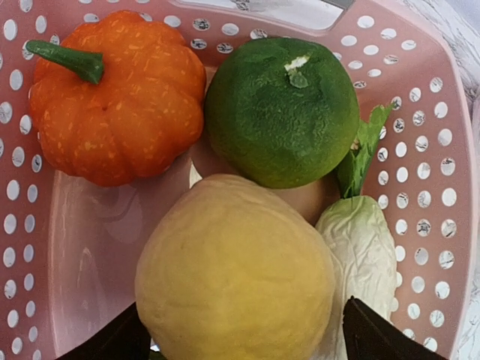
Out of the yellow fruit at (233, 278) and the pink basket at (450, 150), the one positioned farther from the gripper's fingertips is the pink basket.
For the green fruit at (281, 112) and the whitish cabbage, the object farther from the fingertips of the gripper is the green fruit.
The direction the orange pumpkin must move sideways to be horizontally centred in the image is right.
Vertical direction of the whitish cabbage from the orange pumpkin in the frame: down
